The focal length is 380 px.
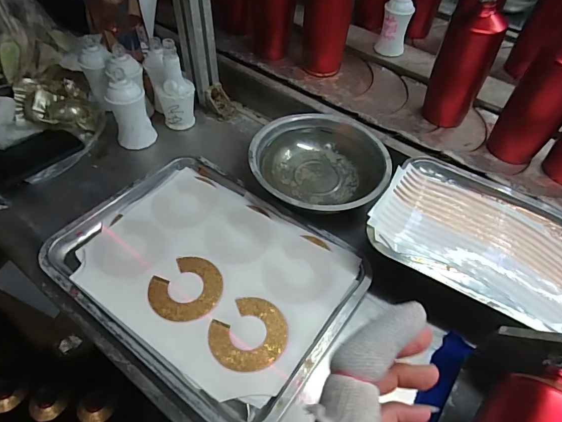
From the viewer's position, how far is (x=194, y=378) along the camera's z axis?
1.253ft

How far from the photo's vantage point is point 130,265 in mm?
468

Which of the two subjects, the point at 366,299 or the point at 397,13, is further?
the point at 397,13

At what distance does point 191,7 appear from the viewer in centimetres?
56.4

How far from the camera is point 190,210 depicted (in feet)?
1.74

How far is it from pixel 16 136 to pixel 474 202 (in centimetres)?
67.9

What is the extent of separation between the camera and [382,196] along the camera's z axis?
483mm

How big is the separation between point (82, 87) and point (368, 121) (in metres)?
0.51

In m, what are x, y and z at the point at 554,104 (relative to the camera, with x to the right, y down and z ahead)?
(0.387, -0.150, 0.528)

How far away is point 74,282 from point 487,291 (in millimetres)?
466

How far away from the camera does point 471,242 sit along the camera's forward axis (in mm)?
460

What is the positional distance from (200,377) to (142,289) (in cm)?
12.7

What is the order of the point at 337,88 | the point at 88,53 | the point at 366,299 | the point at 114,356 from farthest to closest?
the point at 337,88 > the point at 88,53 > the point at 366,299 > the point at 114,356

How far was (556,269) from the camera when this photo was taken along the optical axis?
1.467 ft

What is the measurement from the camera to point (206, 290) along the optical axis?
1.479ft

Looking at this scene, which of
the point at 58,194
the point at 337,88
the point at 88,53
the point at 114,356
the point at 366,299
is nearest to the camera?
the point at 114,356

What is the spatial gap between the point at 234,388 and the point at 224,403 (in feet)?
0.05

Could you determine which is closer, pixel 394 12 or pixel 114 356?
pixel 114 356

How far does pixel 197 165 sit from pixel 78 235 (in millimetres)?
188

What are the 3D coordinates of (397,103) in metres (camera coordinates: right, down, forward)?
(0.220, -0.204, 0.714)

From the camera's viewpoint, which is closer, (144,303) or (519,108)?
(144,303)

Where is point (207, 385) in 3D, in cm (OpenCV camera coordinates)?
(-7.3, 17.4, 37.8)

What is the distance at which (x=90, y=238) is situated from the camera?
0.49 metres
